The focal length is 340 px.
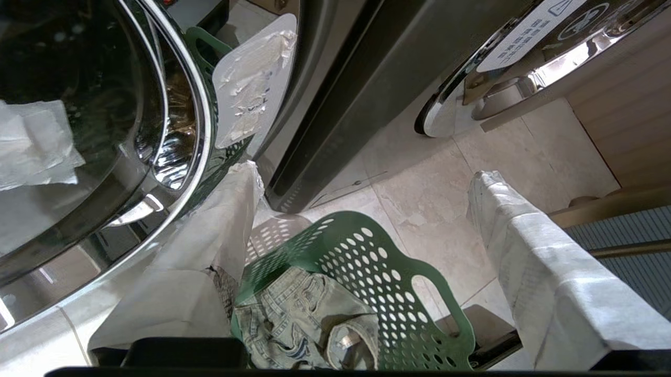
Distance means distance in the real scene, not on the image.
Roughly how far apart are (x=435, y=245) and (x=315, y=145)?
25.40 inches

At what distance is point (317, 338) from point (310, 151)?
0.39m

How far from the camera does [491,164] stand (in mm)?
1133

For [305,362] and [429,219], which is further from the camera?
[429,219]

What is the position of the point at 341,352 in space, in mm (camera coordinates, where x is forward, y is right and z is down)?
(639, 12, 306)

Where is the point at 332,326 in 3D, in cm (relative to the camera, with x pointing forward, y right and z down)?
(64.3, -0.6, 25.8)

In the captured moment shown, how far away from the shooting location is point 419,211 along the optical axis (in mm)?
958

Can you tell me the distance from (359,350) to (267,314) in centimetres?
18.6

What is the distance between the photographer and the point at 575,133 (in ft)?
4.42

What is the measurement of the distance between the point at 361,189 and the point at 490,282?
1.493 ft

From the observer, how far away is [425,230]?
944 mm

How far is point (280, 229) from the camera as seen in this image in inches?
30.37

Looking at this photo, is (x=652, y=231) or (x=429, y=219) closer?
(x=652, y=231)

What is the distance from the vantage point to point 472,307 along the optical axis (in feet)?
2.96

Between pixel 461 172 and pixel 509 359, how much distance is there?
1.984 feet

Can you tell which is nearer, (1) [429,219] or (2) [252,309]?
(2) [252,309]

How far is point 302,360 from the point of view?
64.0 centimetres

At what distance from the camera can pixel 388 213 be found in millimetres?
919

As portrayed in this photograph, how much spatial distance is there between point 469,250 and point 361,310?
0.48 metres

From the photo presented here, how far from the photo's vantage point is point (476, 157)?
111.7cm

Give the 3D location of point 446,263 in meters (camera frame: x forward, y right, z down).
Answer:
(0.927, 0.305, 0.198)
